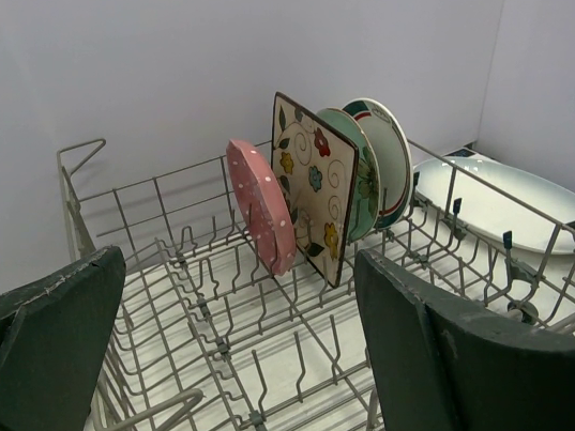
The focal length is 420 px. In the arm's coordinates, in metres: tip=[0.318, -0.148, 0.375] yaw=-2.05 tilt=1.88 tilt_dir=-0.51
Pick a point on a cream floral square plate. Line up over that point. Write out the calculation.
Cream floral square plate: at (314, 157)
Going straight down, the gripper lands: below the picture
Gap right in the picture ~ 0.065 m
Gap up in the picture ~ 0.379 m
Picture right, in the arm's axes = (cos(yaw), sin(yaw)) = (cos(-2.05), sin(-2.05)) = (-0.461, -0.887)
Picture up, in the arm's axes = (-sin(yaw), cos(yaw)) = (0.887, -0.461)
Move = gap right * picture right + gap up * picture up = 0.065 * (-0.461, -0.887) + 0.379 * (0.887, -0.461) = (0.306, -0.232) m
New position = tip + move = (0.318, -0.148) + (0.306, -0.232) = (0.624, -0.380) m
Length of the move = sqrt(0.306**2 + (-0.232)**2) = 0.384 m
Lined up to begin with (within 0.02 m)? 0.384 >= 0.02, so no
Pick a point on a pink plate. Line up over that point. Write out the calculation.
Pink plate: at (261, 201)
Going straight down, the gripper lands: below the picture
Gap right in the picture ~ -0.007 m
Gap up in the picture ~ 0.310 m
Picture right, in the arm's axes = (cos(yaw), sin(yaw)) = (cos(-2.05), sin(-2.05)) = (-0.461, -0.887)
Picture up, in the arm's axes = (-sin(yaw), cos(yaw)) = (0.887, -0.461)
Move = gap right * picture right + gap up * picture up = -0.007 * (-0.461, -0.887) + 0.310 * (0.887, -0.461) = (0.278, -0.137) m
New position = tip + move = (0.318, -0.148) + (0.278, -0.137) = (0.596, -0.285) m
Length of the move = sqrt(0.278**2 + (-0.137)**2) = 0.310 m
Lined up to begin with (within 0.02 m)? 0.310 >= 0.02, so no
